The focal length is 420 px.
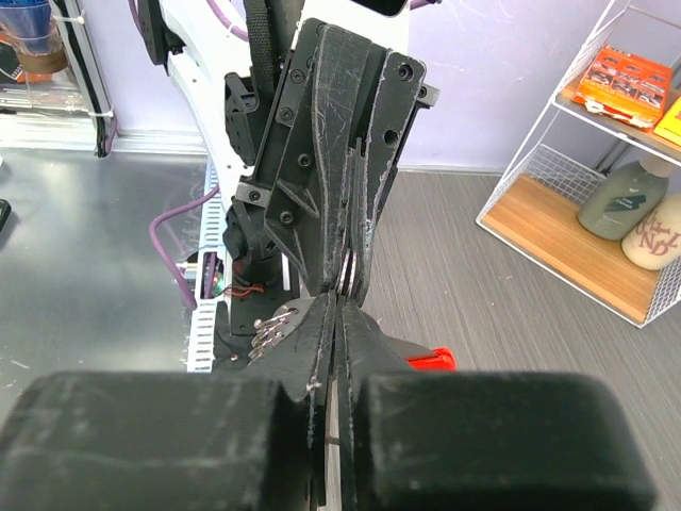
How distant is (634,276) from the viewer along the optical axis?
685 mm

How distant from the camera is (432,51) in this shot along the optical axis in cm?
68.1

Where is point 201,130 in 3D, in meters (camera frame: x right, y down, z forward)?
(-0.165, -0.146, 0.486)

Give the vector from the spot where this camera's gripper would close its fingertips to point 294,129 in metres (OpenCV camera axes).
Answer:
(-0.020, -0.077, 0.047)

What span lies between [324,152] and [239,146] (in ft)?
0.60

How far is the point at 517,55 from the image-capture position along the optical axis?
0.70 m

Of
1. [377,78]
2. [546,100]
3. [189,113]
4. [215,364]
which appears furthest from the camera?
[546,100]

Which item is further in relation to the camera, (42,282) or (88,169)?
(88,169)

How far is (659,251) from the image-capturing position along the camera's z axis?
665mm

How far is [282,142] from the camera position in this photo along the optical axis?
8.28 inches

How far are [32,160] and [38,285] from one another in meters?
0.25

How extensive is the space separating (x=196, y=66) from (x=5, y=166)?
401mm

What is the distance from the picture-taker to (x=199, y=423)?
32mm

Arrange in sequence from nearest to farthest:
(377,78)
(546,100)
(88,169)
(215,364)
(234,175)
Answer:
(377,78), (234,175), (215,364), (88,169), (546,100)

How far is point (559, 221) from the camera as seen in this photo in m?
0.74

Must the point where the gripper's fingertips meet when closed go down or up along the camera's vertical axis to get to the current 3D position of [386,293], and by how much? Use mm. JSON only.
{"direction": "down", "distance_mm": 37}

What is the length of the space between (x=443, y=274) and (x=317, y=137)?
50.0cm

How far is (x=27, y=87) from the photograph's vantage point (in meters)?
0.76

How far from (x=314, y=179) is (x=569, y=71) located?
48.4 centimetres

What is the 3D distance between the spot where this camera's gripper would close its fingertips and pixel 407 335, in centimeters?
43.4

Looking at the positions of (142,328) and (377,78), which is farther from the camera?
(142,328)

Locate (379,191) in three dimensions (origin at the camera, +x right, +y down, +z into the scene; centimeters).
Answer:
(1.6, -2.8, 18.3)

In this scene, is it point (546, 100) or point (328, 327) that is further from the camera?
point (546, 100)

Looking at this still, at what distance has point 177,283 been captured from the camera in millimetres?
555

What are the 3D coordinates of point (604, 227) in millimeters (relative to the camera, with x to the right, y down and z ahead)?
(452, -48, 710)

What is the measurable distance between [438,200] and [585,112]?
273 millimetres

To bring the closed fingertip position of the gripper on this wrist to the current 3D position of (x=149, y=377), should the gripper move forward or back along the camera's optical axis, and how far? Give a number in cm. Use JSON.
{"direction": "back", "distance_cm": 11.5}
